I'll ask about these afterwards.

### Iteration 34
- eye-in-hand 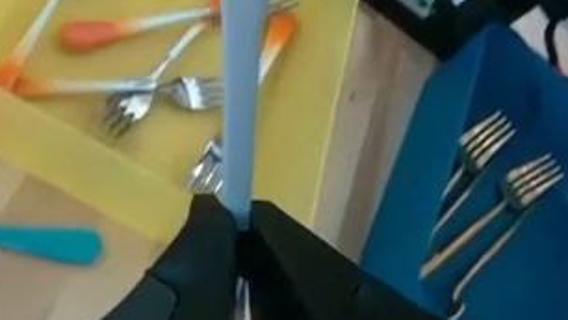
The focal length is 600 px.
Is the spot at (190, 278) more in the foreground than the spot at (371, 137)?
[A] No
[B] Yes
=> [B] Yes
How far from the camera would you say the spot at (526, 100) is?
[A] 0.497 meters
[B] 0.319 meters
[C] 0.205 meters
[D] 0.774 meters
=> [A] 0.497 meters

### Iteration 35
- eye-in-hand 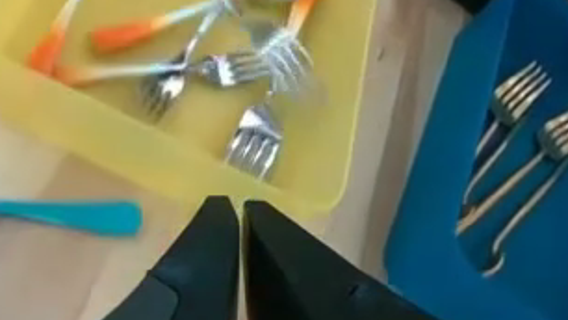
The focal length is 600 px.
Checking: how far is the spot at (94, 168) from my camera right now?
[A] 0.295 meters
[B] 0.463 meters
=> [A] 0.295 meters
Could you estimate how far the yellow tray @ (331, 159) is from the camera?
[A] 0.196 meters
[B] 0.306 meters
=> [B] 0.306 meters
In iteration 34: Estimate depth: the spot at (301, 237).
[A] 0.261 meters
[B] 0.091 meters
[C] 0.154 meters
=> [B] 0.091 meters
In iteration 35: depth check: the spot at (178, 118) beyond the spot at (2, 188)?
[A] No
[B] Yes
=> [B] Yes
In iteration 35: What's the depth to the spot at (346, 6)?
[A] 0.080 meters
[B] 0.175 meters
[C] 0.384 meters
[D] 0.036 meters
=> [C] 0.384 meters
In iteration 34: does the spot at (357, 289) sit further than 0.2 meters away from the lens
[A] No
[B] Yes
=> [A] No
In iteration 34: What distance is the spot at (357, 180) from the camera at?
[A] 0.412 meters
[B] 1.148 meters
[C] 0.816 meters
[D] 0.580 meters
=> [A] 0.412 meters
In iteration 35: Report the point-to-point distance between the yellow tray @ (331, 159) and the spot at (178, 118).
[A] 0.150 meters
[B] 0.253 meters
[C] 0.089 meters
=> [C] 0.089 meters
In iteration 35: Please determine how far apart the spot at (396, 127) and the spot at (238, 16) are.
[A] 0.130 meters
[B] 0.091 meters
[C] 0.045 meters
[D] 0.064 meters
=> [A] 0.130 meters
